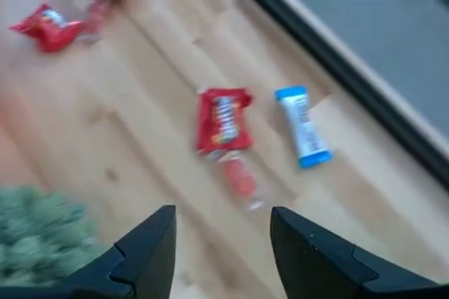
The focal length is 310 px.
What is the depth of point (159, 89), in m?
0.387
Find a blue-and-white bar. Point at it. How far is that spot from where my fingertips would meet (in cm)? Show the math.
Where the fingertips would meet: pixel (232, 223), depth ~ 10.9 cm
Blue-and-white bar: pixel (303, 126), depth ~ 34.3 cm
Ahead = object depth - fingertip depth = 34.3 - 10.9 = 23.4 cm
Right of the fingertips ~ 10.0 cm
Down from the fingertips ~ -6.6 cm
Straight-line distance = sqrt(ahead**2 + right**2 + down**2) = sqrt(23.4**2 + 10.0**2 + (-6.6)**2) = 26.3 cm
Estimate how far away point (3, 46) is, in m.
0.423
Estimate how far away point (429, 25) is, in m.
1.271
